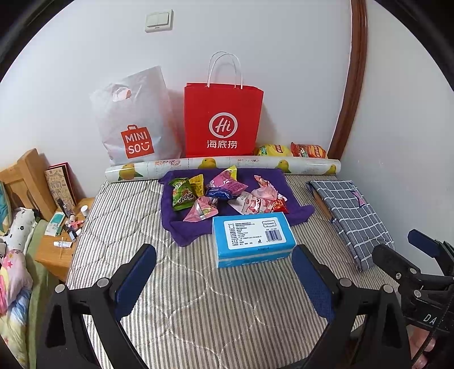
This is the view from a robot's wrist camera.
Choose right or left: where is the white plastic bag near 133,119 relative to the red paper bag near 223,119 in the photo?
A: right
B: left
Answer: B
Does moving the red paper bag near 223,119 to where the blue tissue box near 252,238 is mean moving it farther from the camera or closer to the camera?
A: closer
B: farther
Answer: A
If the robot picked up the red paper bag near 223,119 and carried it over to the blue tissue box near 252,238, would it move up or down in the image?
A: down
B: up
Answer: A
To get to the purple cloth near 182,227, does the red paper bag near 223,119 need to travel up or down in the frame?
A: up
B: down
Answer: B
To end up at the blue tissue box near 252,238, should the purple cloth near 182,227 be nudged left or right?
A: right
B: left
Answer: A
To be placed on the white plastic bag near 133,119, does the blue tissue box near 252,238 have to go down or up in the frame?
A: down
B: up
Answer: B
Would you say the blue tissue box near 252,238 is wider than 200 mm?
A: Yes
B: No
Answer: B
